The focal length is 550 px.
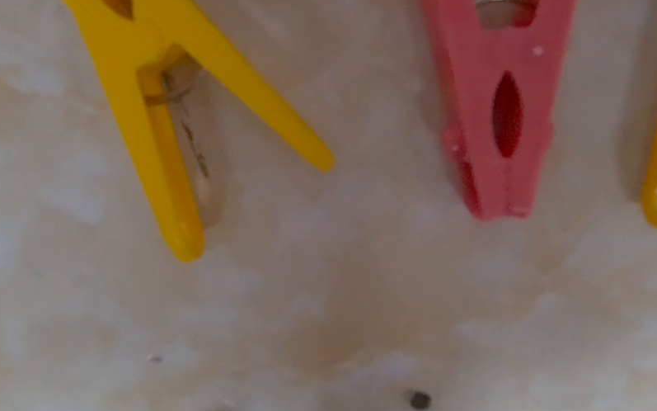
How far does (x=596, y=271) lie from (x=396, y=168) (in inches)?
1.62

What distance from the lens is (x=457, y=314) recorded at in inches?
4.06

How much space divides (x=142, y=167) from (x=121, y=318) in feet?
0.099

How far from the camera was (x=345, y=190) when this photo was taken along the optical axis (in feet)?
0.329

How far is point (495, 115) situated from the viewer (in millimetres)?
92

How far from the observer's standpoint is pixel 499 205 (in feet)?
0.299

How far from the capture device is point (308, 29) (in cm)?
9.6

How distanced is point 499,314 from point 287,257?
0.041 m

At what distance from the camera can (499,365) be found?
0.343 feet

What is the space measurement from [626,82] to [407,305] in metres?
0.053

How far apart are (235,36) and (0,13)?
41mm

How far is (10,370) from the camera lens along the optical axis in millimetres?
104

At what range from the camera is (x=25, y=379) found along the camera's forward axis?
10.5cm

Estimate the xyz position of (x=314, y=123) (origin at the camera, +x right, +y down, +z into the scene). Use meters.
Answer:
(-0.002, -0.013, 0.098)

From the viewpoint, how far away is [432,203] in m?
0.101

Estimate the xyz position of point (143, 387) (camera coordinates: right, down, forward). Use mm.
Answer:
(-36, 33, 105)

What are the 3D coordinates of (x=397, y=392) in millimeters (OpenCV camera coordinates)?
(13, 34, 105)

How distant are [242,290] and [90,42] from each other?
4.7 cm
